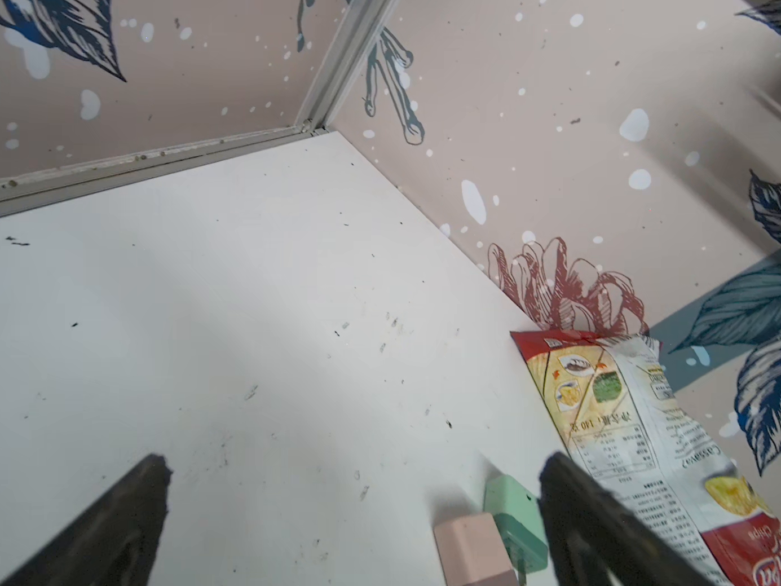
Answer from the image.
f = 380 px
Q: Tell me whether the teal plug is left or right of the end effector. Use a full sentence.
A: To line up with the teal plug, the gripper must shift right.
